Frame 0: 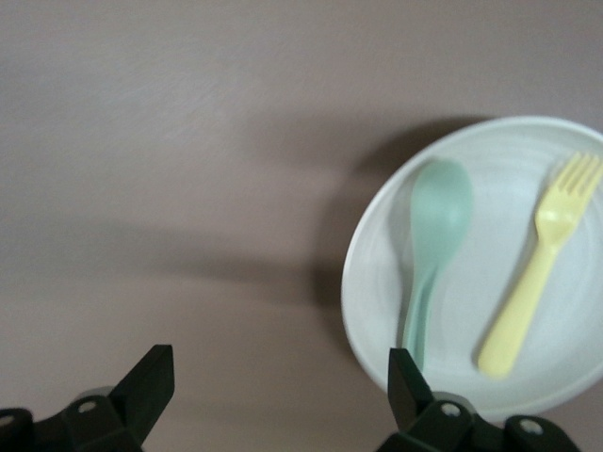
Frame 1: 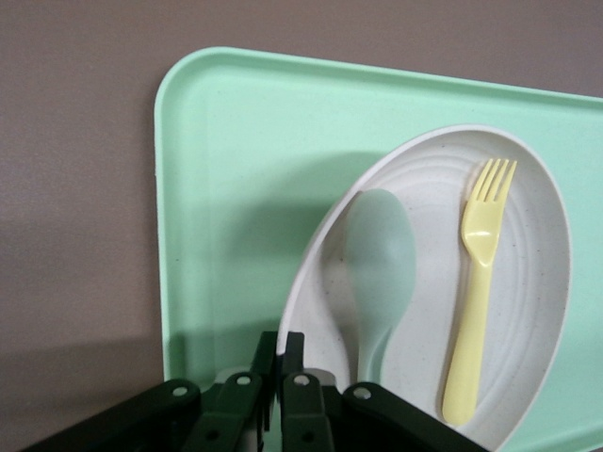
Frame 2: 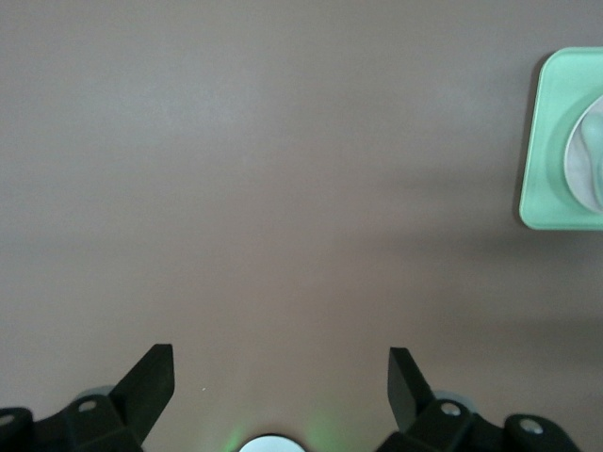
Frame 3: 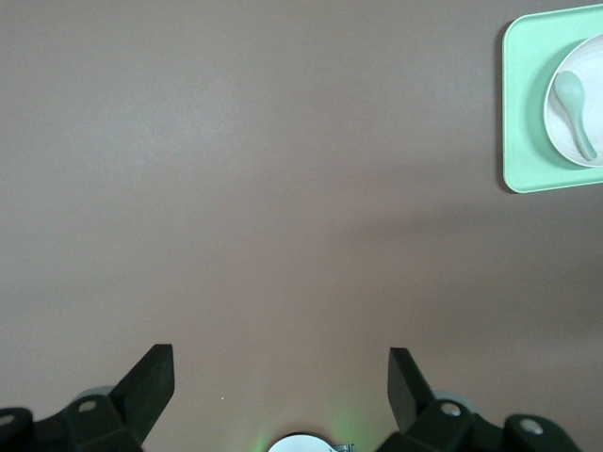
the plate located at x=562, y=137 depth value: 57.0 centimetres
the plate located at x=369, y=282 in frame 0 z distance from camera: 24.7 centimetres
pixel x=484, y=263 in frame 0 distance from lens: 24.7 centimetres
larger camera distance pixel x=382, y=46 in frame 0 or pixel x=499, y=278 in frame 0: pixel x=499, y=278 in frame 0
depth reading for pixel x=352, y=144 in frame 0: 22.6 centimetres
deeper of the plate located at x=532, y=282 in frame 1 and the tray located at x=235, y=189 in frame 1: the plate
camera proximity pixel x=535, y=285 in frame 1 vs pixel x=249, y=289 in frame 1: pixel x=249, y=289 in frame 1
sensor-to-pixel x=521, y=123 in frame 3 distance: 57.3 centimetres
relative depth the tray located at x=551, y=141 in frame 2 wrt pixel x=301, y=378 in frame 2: -11.4 centimetres
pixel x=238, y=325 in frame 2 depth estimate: 64.4 centimetres
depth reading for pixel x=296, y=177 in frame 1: 19.3 centimetres
